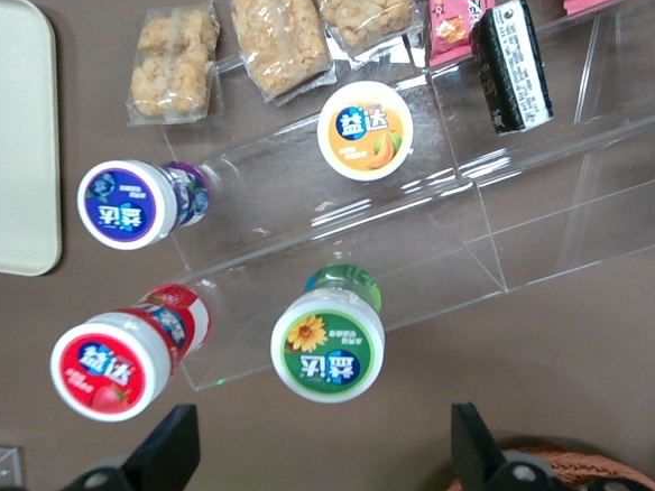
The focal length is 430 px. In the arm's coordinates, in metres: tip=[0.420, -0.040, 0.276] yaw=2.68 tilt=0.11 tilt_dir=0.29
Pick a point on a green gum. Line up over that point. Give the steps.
Green gum: at (329, 341)
Spot straight below the gripper: (345, 348)
Offset right in the image ≈ -0.008 m
Offset up in the image ≈ 0.003 m
Image right, in the arm's axes = (cos(yaw), sin(yaw)) = (cos(2.68), sin(2.68)) = (-0.895, 0.445)
Image up, in the arm's axes = (-sin(yaw), cos(yaw)) = (-0.445, -0.895)
Move = offset right · image right + offset up · image up = -0.008 · (-0.895, 0.445) + 0.003 · (-0.445, -0.895) = (0.006, -0.006) m
New position = tip + move = (0.420, -0.040) + (0.006, -0.006) = (0.426, -0.046) m
Distance to move = √(0.006² + (-0.006)²) = 0.008 m
Lined up to begin with (within 0.02 m)? 0.008 < 0.02, so yes
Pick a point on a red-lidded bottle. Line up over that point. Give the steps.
Red-lidded bottle: at (113, 363)
Spot straight below the gripper: (345, 348)
Offset right in the image ≈ -0.118 m
Offset up in the image ≈ -0.010 m
Image right, in the arm's axes = (cos(yaw), sin(yaw)) = (cos(2.68), sin(2.68)) = (-0.895, 0.445)
Image up, in the arm's axes = (-sin(yaw), cos(yaw)) = (-0.445, -0.895)
Move = offset right · image right + offset up · image up = -0.118 · (-0.895, 0.445) + (-0.010) · (-0.445, -0.895) = (0.110, -0.044) m
New position = tip + move = (0.420, -0.040) + (0.110, -0.044) = (0.530, -0.084) m
Distance to move = √(0.110² + (-0.044)²) = 0.118 m
Lined up to begin with (within 0.02 m)? 0.118 ≥ 0.02, so no
